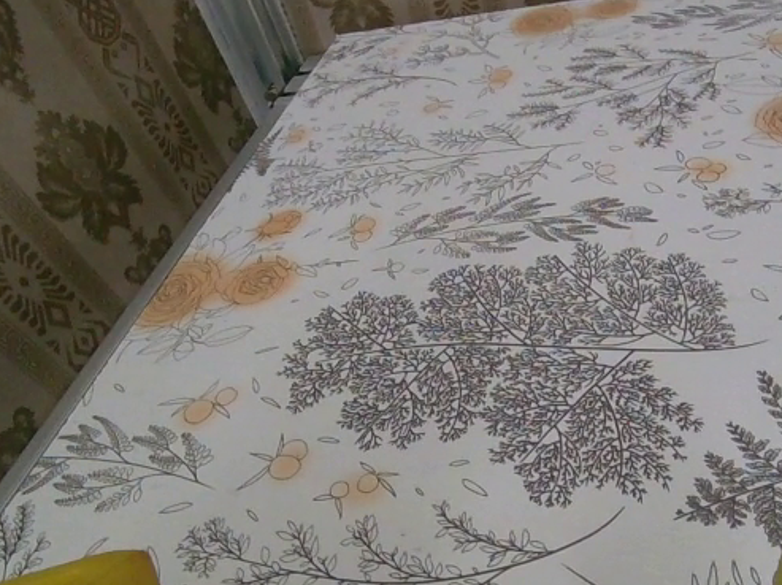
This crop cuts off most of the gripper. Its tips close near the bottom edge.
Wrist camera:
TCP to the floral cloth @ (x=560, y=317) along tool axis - 5.1 inches
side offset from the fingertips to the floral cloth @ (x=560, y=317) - right: 1.4 inches
